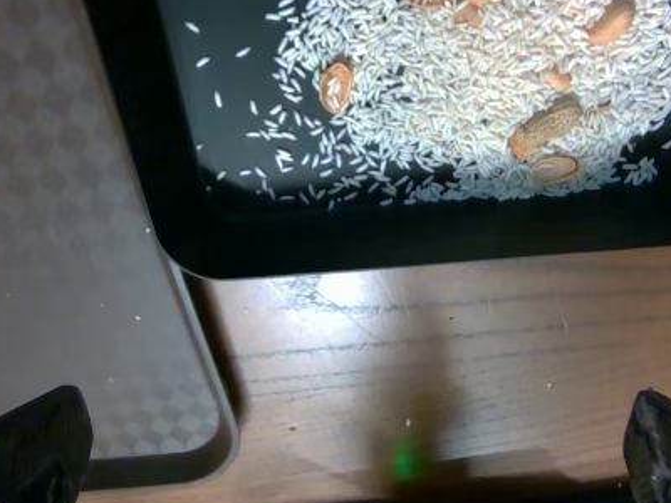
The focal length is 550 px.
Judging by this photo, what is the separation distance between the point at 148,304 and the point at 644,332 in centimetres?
26.0

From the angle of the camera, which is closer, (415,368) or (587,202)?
(587,202)

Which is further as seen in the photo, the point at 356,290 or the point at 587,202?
the point at 356,290

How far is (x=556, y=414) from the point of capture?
31.2cm

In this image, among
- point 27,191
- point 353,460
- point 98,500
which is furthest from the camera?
point 98,500

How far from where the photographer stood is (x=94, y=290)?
0.29 meters

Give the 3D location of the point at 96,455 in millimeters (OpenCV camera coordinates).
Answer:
(-151, 129, 349)

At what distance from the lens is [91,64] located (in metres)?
0.23

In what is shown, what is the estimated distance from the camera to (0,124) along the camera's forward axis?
0.24 m

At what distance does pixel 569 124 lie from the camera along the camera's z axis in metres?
0.22

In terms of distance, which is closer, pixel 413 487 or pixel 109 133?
pixel 109 133

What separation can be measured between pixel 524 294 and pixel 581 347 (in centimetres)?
4.9

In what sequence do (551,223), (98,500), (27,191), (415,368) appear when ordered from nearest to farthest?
(551,223), (27,191), (415,368), (98,500)

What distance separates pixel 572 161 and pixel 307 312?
0.15 meters

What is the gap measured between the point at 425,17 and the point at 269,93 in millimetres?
70

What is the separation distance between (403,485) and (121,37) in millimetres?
299

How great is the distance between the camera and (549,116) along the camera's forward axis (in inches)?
8.54

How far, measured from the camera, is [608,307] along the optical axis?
10.78 inches

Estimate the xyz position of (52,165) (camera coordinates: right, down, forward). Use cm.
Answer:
(-13.0, -4.0, 25.2)

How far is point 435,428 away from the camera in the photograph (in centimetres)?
32.3

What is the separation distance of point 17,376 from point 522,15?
324mm

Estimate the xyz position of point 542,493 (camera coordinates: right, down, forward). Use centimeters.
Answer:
(13.2, 15.4, 34.4)

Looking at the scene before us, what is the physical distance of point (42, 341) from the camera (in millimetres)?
305
